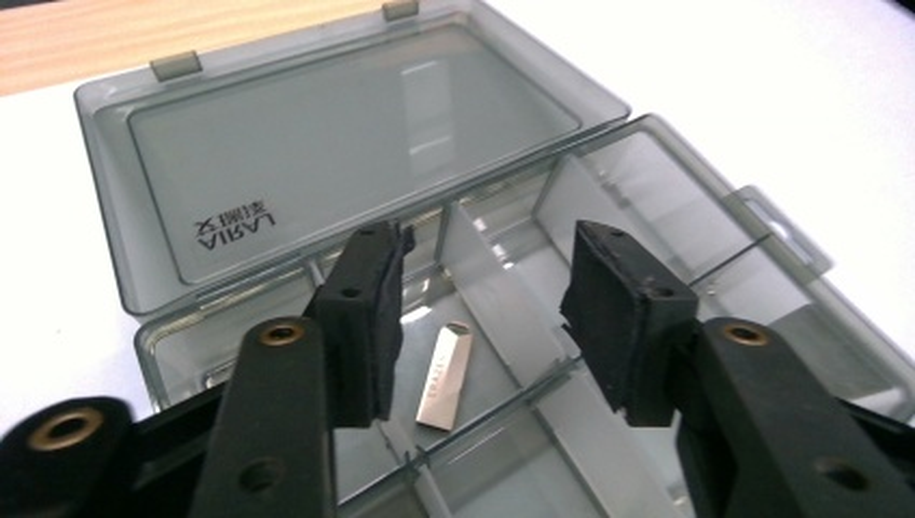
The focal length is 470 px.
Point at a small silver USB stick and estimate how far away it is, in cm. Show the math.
Position in the image: (445, 374)
Edge pixels: (433, 425), (461, 323)
Apparent size = √((461 - 433)² + (425 - 323)²) = 106 px
Real size ≈ 3.7 cm
Depth = focal length · real size / apparent size = 470 · 3.7 / 106 = 16.4 cm
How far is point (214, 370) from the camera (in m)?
0.153
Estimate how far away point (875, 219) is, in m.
0.233
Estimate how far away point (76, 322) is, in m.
0.159
